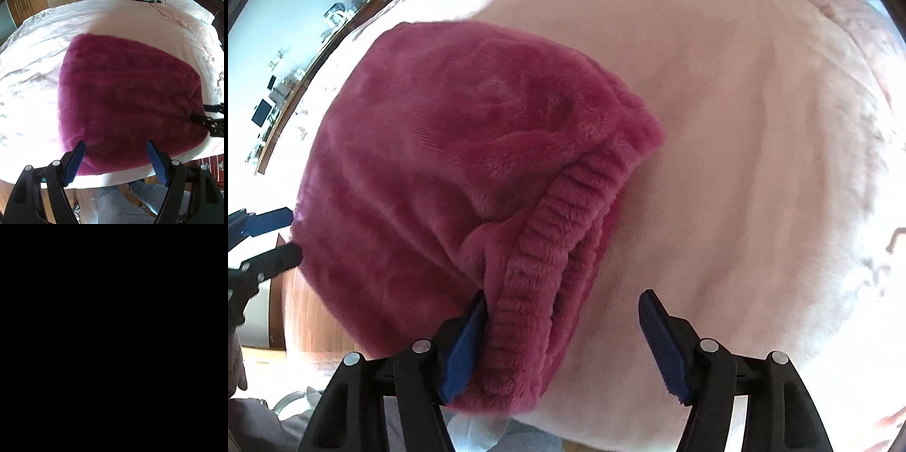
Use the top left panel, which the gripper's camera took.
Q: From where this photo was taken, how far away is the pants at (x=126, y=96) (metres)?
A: 0.147 metres
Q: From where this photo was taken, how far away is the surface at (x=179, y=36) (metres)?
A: 0.335 metres
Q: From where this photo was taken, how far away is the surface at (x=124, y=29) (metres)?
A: 0.320 metres
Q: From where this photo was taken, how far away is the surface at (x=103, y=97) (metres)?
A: 0.139 metres
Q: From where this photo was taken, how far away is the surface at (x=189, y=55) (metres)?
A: 0.305 metres
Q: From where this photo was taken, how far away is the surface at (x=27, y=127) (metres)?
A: 0.189 metres
